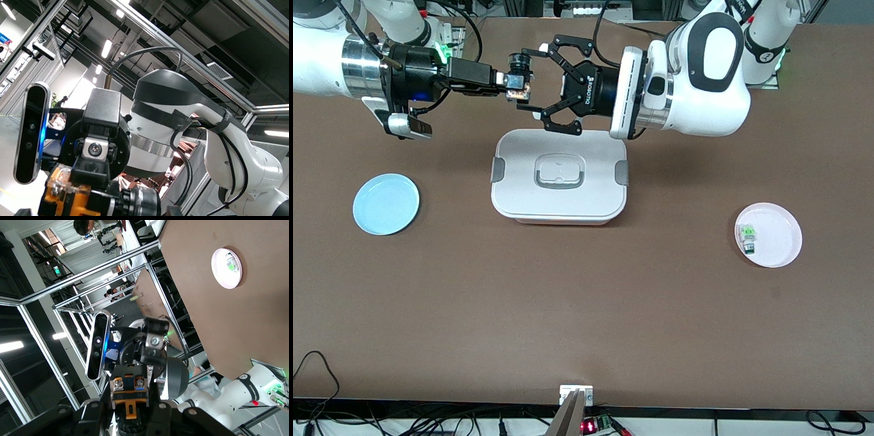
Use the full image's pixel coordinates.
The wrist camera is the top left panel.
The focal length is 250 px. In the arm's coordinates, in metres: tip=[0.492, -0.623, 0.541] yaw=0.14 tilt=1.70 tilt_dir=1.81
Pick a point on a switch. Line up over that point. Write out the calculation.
Switch: pixel (77, 212)
Spot straight below the gripper: (100, 214)
Error right in the image ≈ -0.013 m
Error up in the image ≈ -0.021 m
Image right, in the arm's axes = (cos(yaw), sin(yaw)) = (cos(0.14), sin(0.14)) = (0.990, 0.140)
Image up, in the arm's axes = (-sin(yaw), cos(yaw)) = (-0.140, 0.990)
Move = error right × image right + error up × image up = -0.013 × (0.990, 0.140) + (-0.021) × (-0.140, 0.990) = (-0.010, -0.023) m
New position = tip + move = (0.492, -0.623) + (-0.010, -0.023) = (0.482, -0.646) m
Distance to move = √((-0.010)² + (-0.023)²) = 0.025 m
Lined up before the move (within 0.02 m)? 0.025 ≥ 0.02, so no
